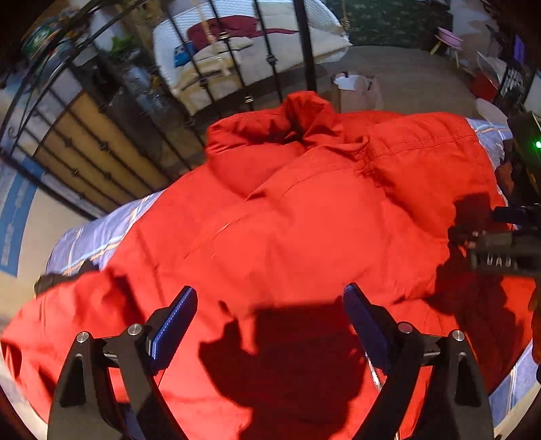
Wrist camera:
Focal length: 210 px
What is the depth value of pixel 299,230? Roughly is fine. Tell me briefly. The distance between the lens and pixel 299,230 is 18 cm.
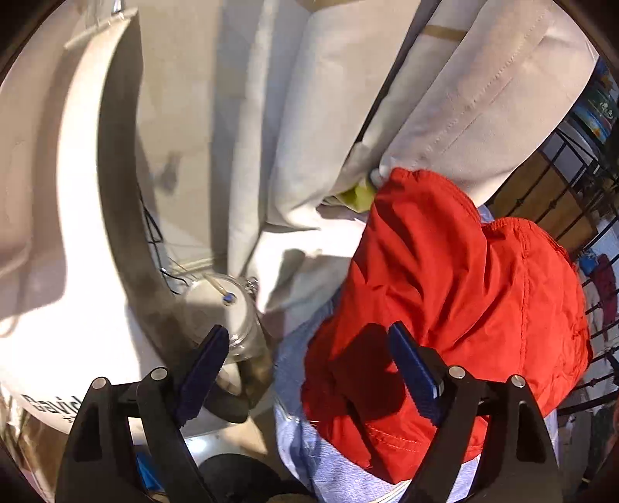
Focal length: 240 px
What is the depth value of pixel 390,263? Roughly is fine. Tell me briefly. The distance between the lens and pixel 390,263 is 14 cm.
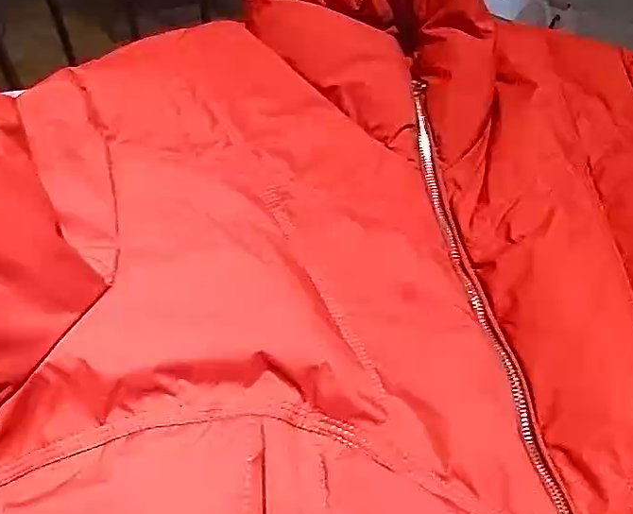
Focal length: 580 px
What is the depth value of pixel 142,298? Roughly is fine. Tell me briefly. The distance between the lens and pixel 142,298 is 24 cm.
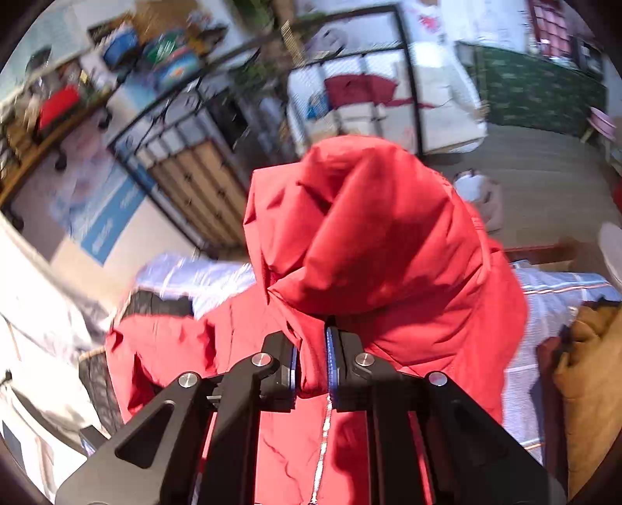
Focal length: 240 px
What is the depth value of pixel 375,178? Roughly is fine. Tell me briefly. The distance between the lens and pixel 375,178 is 9 cm.
